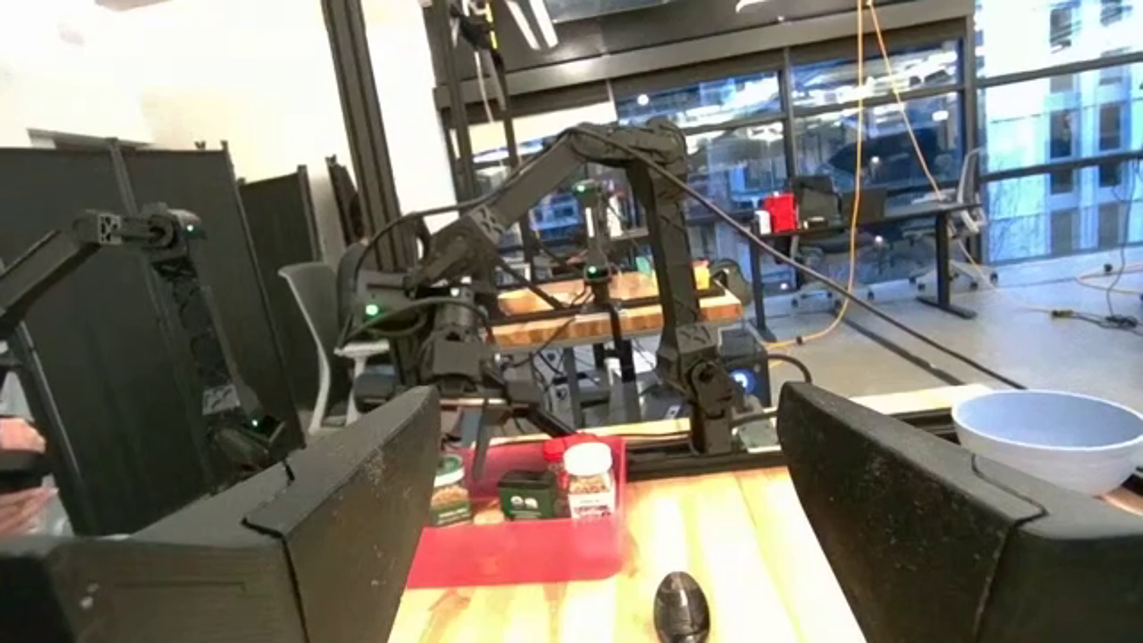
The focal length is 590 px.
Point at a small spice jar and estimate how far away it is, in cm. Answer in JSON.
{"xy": [590, 456], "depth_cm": 56.2}
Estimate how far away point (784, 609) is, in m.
0.47
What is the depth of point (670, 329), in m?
0.69
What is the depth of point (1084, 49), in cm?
416.6
